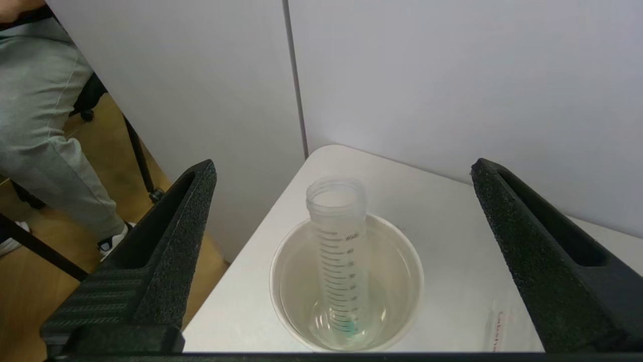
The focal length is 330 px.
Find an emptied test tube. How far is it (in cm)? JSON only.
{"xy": [338, 288], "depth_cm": 19.3}
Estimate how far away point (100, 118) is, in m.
1.771
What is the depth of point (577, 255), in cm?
8.0
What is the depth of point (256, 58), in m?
0.333
